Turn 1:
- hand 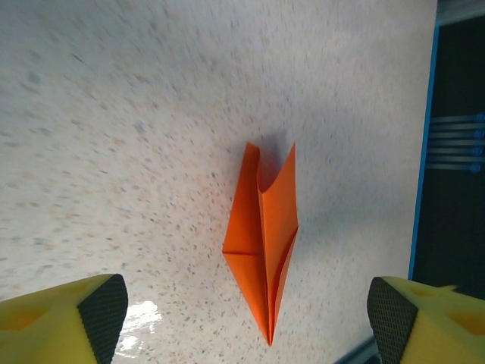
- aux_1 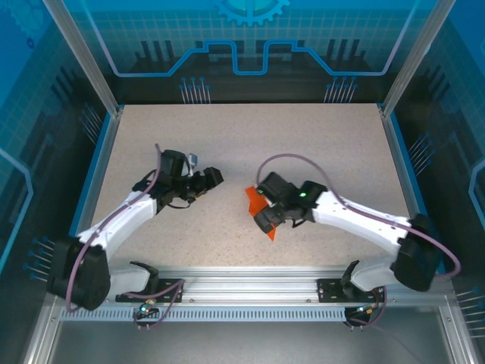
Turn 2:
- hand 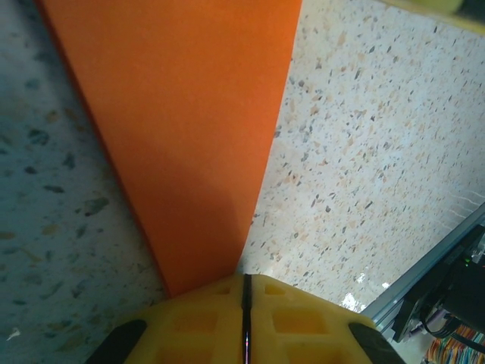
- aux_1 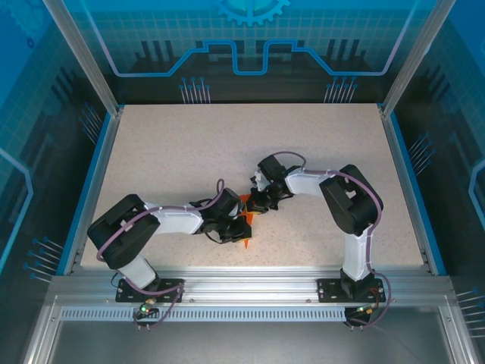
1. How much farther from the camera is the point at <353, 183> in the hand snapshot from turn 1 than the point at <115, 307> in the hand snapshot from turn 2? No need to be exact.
36 centimeters
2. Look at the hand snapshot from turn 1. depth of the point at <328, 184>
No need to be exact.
approx. 38 centimeters
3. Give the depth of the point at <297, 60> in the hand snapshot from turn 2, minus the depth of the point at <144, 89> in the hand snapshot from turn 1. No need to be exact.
-13 centimeters
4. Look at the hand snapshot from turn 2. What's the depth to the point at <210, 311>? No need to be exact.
approx. 7 centimeters
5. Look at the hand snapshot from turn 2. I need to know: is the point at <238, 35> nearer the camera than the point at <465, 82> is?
yes
